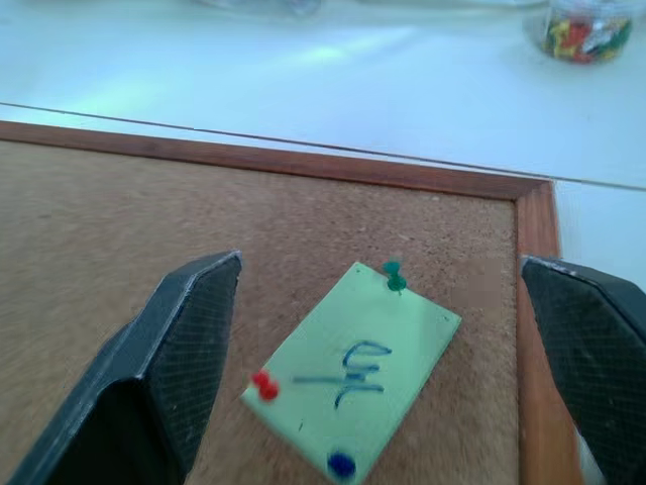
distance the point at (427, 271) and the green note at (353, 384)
60 mm
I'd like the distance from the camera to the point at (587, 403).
73 mm
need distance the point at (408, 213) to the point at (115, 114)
233 mm
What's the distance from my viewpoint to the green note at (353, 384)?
147 mm
